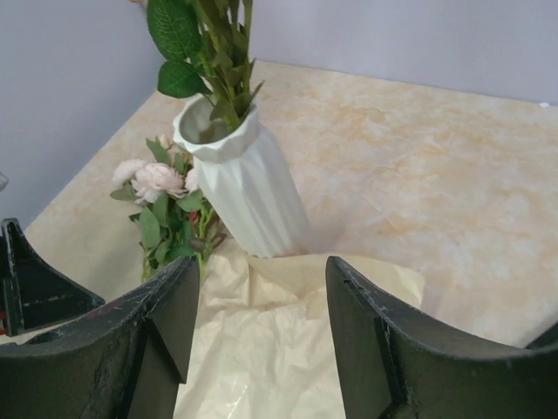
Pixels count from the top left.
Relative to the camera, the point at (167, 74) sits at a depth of 26.5 cm.
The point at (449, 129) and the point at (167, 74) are 40.9 cm apart.
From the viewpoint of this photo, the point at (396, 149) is 53.0 cm away.
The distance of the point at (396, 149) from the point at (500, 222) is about 16.4 cm.
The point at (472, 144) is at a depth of 50.1 cm.
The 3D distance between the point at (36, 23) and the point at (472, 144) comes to 70.4 cm.
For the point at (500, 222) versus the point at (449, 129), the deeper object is the point at (449, 129).
